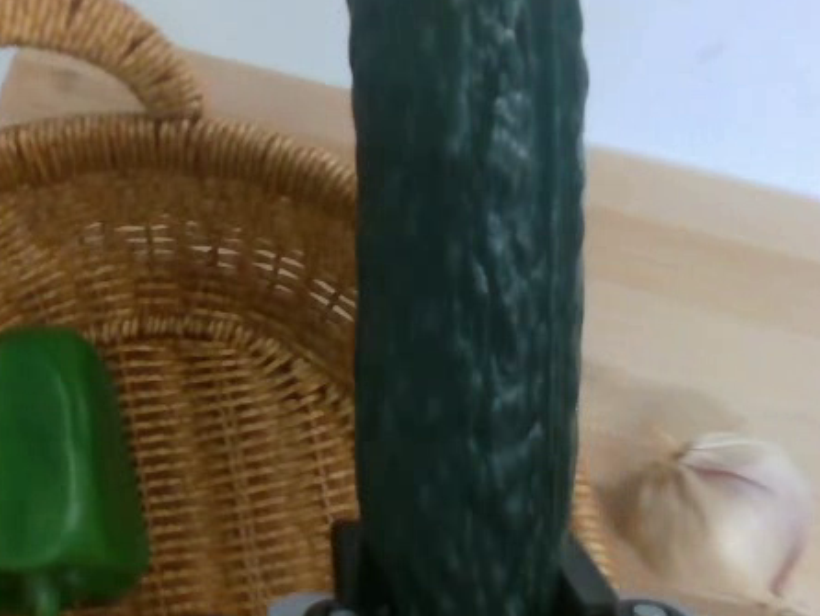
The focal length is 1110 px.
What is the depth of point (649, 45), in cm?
37.0
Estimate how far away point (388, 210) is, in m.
0.14
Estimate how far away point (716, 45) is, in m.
0.37
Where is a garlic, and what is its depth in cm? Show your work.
Location: (717, 521)
Opposite edges: (701, 593), (735, 435)
Apparent size = √((735 − 701)² + (593 − 435)²) = 162 px
Physical size ≈ 4.6 cm
Depth = focal length × physical size / apparent size = 1110 × 4.6 / 162 = 31.5 cm
